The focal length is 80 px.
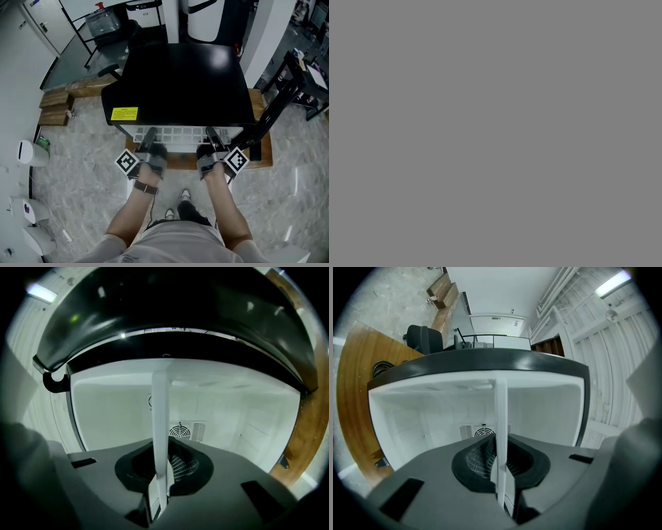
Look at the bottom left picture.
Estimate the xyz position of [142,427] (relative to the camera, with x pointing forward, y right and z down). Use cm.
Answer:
(26.6, -8.3, 10.5)

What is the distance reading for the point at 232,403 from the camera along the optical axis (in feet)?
0.741

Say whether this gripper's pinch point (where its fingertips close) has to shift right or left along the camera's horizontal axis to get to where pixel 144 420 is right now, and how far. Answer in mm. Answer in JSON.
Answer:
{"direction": "left", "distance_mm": 68}

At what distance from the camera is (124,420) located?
10.46 inches

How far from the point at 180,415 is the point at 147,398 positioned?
12.1 centimetres

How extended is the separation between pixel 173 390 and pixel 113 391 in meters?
0.200

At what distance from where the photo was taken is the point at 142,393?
0.818ft

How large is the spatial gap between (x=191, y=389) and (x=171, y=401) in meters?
0.074

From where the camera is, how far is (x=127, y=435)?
27.2 centimetres

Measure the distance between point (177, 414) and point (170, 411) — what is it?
2.4 centimetres

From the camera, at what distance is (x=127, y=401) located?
256 mm

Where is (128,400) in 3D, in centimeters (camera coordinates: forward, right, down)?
(25.6, -12.8, 0.8)

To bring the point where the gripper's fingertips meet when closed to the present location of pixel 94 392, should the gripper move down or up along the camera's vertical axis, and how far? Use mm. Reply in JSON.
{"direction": "up", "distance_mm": 76}

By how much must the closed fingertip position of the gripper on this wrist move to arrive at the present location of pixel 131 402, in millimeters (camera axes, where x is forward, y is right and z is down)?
(150, -109, -38)

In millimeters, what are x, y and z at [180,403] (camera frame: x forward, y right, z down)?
(246, 47, 17)

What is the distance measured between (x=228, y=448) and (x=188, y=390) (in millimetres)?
315

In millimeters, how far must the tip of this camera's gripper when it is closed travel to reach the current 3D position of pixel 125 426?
222

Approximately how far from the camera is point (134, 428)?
267 millimetres

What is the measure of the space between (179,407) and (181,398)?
0.031m

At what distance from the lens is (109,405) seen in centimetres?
24.0

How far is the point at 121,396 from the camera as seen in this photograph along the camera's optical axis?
0.814 feet

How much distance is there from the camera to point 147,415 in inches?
10.21
